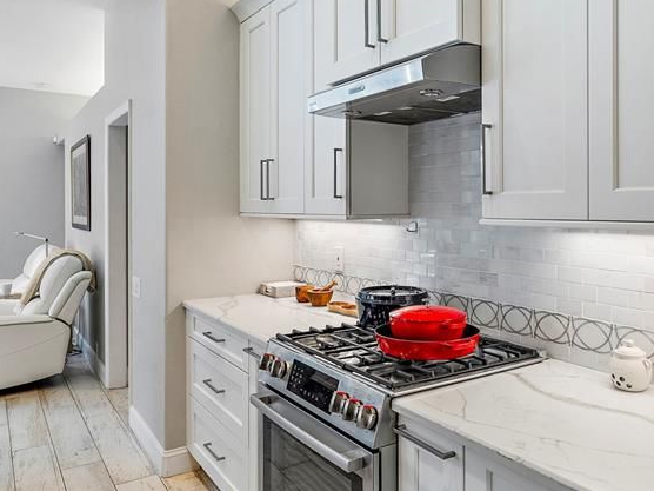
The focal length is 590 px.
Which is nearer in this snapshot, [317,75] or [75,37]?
[317,75]

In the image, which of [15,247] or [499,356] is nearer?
[499,356]

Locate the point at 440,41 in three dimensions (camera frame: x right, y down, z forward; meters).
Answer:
(0.33, -0.60, 1.66)

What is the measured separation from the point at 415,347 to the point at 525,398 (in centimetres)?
39

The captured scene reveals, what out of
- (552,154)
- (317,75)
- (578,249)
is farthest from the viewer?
(317,75)

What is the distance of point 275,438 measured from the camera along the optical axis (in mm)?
2154

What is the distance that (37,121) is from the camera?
824cm

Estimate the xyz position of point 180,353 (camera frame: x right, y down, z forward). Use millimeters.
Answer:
(-731, 543, 3261)

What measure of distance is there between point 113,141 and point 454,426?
4.10m

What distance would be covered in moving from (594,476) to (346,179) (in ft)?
5.01

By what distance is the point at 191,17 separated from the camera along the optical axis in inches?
124

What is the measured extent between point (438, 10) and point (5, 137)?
25.6ft

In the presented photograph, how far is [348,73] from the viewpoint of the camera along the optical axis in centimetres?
210

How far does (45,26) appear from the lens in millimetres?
5317

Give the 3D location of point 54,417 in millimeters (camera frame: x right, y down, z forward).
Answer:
(-1797, 1133, 4439)

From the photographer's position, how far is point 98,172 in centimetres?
526

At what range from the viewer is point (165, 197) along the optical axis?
3.13 meters

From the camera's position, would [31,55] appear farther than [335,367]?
Yes

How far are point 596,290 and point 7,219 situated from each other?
8.13 meters

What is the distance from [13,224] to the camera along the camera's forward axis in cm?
826

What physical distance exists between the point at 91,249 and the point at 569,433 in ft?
17.4

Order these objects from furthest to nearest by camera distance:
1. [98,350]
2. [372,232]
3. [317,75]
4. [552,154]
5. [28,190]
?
[28,190], [98,350], [372,232], [317,75], [552,154]

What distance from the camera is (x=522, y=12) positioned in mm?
1492
